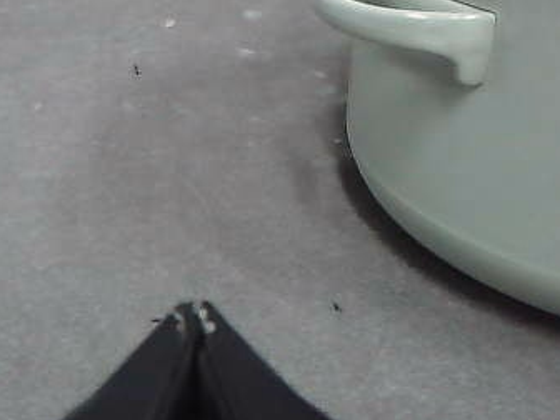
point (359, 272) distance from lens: 13 in
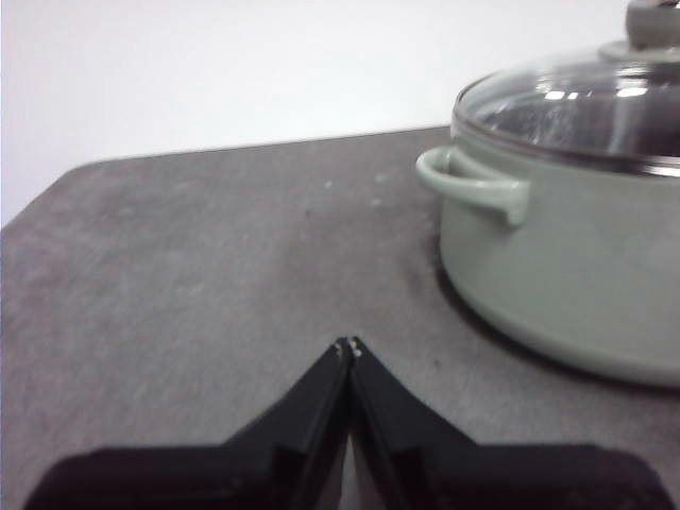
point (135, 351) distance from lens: 13 in
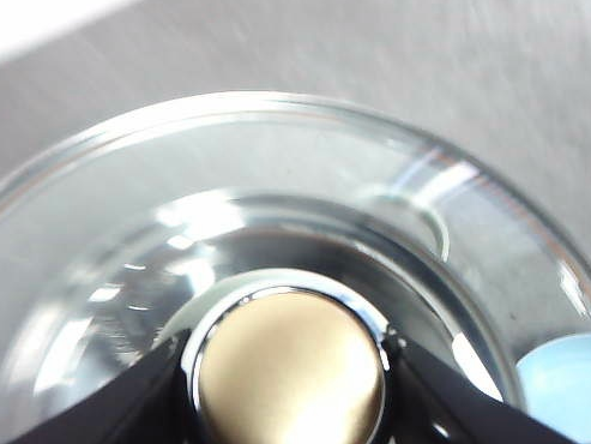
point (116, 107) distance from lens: 21 in
